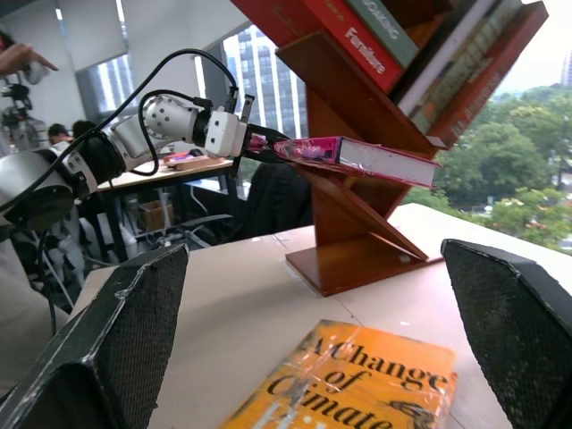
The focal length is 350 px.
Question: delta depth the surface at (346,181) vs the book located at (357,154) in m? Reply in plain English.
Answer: Relative to the book located at (357,154), the surface at (346,181) is further back by 0.156m.

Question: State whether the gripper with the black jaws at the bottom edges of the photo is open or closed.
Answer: The gripper is open.

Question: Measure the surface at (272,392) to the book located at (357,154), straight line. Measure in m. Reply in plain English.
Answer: Measured point to point, the surface at (272,392) and the book located at (357,154) are 0.255m apart.

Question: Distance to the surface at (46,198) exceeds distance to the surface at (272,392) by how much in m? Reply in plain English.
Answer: The range offset of the surface at (46,198) beyond the surface at (272,392) is 0.073m.

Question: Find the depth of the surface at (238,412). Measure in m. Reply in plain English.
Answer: Seen from the camera, the surface at (238,412) lies at a depth of 0.296m.

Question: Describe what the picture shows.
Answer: A robot arm holds a book beside a wooden bookshelf on a white table, with another book lying in front between the jaws of the camera's own gripper, and trees and buildings visible through the windows.

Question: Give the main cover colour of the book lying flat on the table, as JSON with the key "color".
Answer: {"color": "orange"}

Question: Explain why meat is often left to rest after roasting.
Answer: Resting lets the juices settle back into the meat, so less is lost when it is cut.

